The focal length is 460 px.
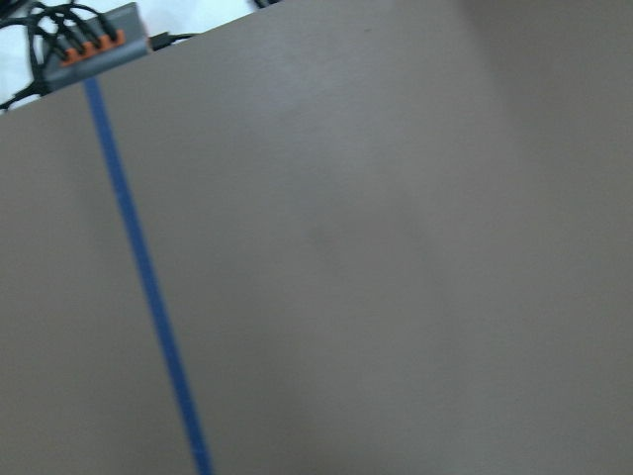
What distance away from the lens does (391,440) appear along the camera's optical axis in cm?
27.3

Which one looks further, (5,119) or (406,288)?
(5,119)

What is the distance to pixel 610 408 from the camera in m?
0.269

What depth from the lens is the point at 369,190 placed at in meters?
0.291

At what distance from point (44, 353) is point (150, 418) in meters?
0.080

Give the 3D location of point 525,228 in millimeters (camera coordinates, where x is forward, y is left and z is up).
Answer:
(283, -129, 5)

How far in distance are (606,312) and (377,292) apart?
0.138 metres

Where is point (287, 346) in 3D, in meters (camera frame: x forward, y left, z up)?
(0.282, 0.019, -0.068)

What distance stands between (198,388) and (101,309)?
80mm

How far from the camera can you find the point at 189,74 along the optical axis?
0.305m

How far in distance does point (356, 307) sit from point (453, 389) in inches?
2.96

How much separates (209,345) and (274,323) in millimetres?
43

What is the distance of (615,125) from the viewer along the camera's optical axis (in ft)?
0.944

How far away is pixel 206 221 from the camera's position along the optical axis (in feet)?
0.962

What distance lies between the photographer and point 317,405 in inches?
10.91

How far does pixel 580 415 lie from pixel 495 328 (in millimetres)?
69

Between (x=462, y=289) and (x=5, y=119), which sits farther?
(x=5, y=119)

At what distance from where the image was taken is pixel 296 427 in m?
0.276

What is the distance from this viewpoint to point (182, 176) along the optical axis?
297 millimetres

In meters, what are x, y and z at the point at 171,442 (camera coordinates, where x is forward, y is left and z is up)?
(0.278, 0.089, -0.126)
